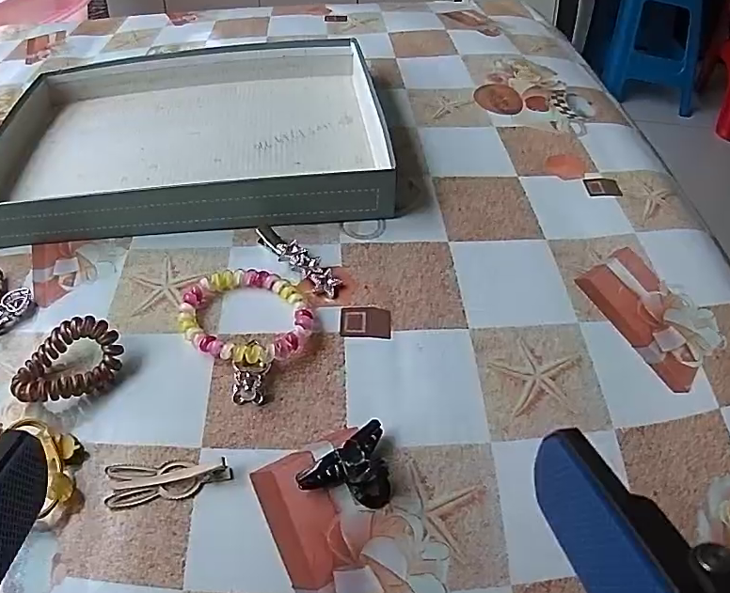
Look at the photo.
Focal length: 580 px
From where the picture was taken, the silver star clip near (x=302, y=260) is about 0.315m away.
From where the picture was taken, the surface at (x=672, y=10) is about 1.475m away.
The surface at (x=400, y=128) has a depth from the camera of 0.428m.
